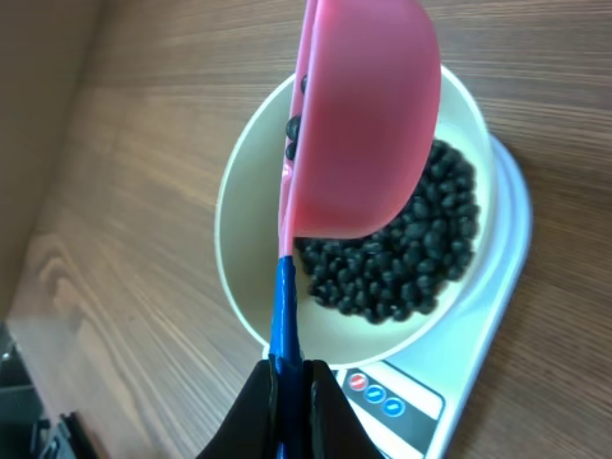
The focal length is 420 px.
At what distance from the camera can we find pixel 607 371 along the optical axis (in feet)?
0.694

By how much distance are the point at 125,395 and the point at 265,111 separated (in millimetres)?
408

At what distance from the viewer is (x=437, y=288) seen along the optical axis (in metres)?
0.231

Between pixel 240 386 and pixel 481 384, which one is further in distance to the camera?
pixel 240 386

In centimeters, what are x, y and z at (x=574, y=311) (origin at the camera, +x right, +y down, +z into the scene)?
(14.4, 4.4, 22.4)

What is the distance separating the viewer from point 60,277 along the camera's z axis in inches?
26.67

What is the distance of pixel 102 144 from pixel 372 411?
601 mm

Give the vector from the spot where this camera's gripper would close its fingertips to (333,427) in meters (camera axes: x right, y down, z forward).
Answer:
(0.007, -0.004, -0.032)

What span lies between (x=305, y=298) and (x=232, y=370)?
15.3cm

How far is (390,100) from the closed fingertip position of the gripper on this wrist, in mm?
71

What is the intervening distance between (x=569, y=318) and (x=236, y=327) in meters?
0.266

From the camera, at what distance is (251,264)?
0.270 metres

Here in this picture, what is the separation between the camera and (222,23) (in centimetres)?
49.4

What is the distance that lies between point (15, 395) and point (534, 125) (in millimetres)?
2658

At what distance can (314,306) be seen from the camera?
0.269 metres

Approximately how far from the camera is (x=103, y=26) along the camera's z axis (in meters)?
0.750

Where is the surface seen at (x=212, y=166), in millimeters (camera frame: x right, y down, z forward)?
(-104, -70, 456)

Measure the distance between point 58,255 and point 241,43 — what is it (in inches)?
19.74

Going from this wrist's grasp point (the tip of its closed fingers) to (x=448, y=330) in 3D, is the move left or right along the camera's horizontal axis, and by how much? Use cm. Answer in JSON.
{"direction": "right", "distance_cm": 8.5}

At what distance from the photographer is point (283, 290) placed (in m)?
0.099

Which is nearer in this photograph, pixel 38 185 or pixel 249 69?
pixel 249 69

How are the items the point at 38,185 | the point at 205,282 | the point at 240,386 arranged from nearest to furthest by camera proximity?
1. the point at 240,386
2. the point at 205,282
3. the point at 38,185

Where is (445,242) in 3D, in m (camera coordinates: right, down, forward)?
(0.076, 0.007, 0.228)

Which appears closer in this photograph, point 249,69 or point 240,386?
point 240,386

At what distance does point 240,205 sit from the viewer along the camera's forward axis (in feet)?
0.902

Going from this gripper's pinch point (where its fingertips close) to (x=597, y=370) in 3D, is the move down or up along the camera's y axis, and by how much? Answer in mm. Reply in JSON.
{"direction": "down", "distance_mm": 37}

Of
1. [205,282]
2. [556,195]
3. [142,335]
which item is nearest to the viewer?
[556,195]
